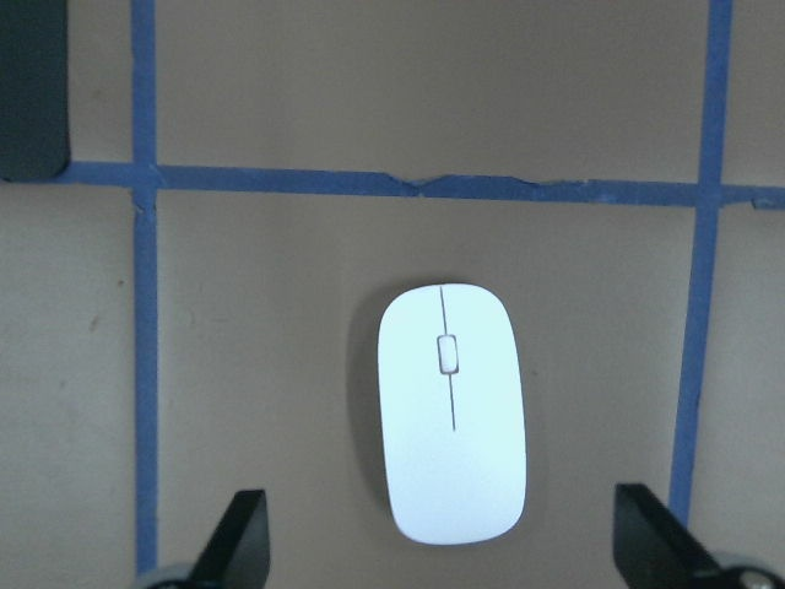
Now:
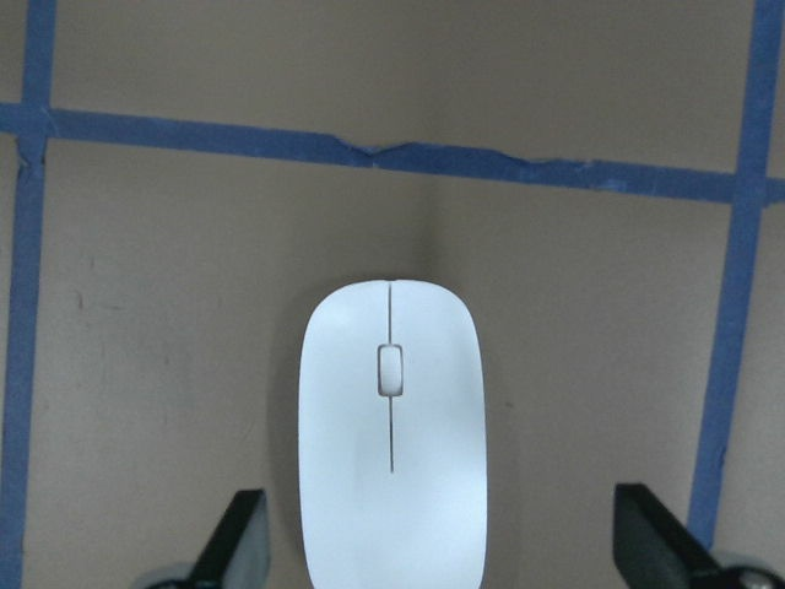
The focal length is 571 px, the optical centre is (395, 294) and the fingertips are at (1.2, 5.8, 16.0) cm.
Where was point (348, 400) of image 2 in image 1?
[418, 379]
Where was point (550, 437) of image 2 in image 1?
[567, 396]
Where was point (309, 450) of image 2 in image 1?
[390, 420]
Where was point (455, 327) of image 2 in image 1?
[494, 317]
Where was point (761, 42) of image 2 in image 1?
[712, 79]
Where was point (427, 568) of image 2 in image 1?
[482, 503]
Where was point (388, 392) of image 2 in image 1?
[447, 371]
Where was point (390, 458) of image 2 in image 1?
[452, 421]
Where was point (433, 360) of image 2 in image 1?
[479, 344]
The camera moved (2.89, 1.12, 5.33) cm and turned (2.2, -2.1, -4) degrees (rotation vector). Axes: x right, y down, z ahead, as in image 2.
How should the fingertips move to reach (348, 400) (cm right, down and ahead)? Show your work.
Match in image 1: (418, 379)
Lens distortion: small
With the camera's turn undone = (418, 379) rotated by (-2.2, 2.1, 4) degrees = (432, 404)
Shift in x = 432 − 348 = 84 px
Pixels from centre = 432 − 395 = 37 px
Depth = (focal length × move right − pixels from centre × move ahead) ÷ shift = (571 × 2.89 − 37 × 5.33) ÷ 84 = (1650.19 − 197.21) ÷ 84 = 1452.98 ÷ 84 = 17.3 cm
Right of the camera = (x − centre x) × depth ÷ focal length = (348 − 395) × 17.3 ÷ 571 = -1.4 cm
Down from the camera = (y − centre y) × depth ÷ focal length = (400 − 294) × 17.3 ÷ 571 = 3.2 cm
Offset = (right, down, depth) − fingertips = (-1.4, 3.2, 17.3) − (1.2, 5.8, 16.0) = (-2.6, -2.6, 1.3) cm
Would the fingertips close on that exact spot? no
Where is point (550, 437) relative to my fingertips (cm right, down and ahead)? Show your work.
Match in image 1: (567, 396)
Lens distortion: small
With the camera's turn undone = (567, 396) rotated by (-2.2, 2.1, 4) degrees = (583, 433)
Shift in x = 583 − 550 = 33 px
Pixels from centre = 583 − 395 = 188 px
Depth = (focal length × move right − pixels from centre × move ahead) ÷ shift = (571 × 2.89 − 188 × 5.33) ÷ 33 = (1650.19 − 1002.04) ÷ 33 = 648.15 ÷ 33 = 19.6 cm
Right of the camera = (x − centre x) × depth ÷ focal length = (550 − 395) × 19.6 ÷ 571 = 5.3 cm
Down from the camera = (y − centre y) × depth ÷ focal length = (437 − 294) × 19.6 ÷ 571 = 4.9 cm
Offset = (right, down, depth) − fingertips = (5.3, 4.9, 19.6) − (1.2, 5.8, 16.0) = (4.1, -0.9, 3.6) cm
Would the fingertips close on that exact spot? no
